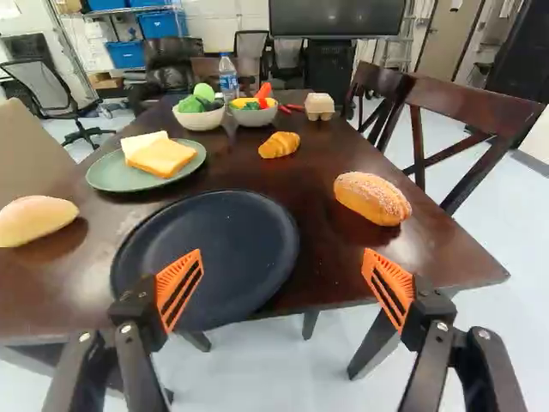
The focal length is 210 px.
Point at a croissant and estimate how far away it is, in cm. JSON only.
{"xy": [283, 143], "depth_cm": 50.3}
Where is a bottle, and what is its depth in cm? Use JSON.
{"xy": [227, 72], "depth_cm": 62.2}
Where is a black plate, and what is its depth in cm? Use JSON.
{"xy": [244, 235], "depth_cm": 31.2}
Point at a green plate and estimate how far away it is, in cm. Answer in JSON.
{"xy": [109, 175], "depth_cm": 41.0}
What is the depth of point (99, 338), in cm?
10.7
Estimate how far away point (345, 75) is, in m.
2.85
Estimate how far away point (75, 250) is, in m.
0.28
